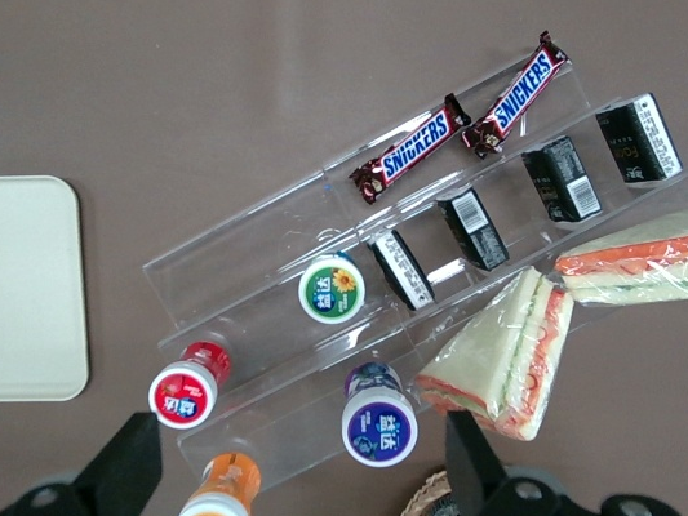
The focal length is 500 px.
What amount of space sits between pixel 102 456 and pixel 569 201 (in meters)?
0.41

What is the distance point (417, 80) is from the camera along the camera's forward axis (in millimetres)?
554

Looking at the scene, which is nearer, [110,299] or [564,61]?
[564,61]

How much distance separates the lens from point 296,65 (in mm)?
553

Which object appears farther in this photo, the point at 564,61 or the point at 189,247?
the point at 189,247

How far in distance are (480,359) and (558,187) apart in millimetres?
171

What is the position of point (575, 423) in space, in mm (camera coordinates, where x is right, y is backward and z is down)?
(273, -592, 196)

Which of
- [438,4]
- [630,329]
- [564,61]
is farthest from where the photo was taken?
[630,329]

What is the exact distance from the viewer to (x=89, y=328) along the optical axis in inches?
23.04

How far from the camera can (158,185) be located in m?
0.57

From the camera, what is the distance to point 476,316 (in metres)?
0.42

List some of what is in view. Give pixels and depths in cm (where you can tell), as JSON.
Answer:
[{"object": "small black box", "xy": [399, 266], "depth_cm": 43.6}, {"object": "clear stepped riser", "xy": [436, 258]}]

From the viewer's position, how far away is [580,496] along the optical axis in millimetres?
601

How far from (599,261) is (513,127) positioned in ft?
0.60

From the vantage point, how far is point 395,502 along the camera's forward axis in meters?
0.60

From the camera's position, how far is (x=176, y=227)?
57.3cm

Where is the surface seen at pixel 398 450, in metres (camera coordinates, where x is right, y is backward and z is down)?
(0.039, -0.362, 0.139)

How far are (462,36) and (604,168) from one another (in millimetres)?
210
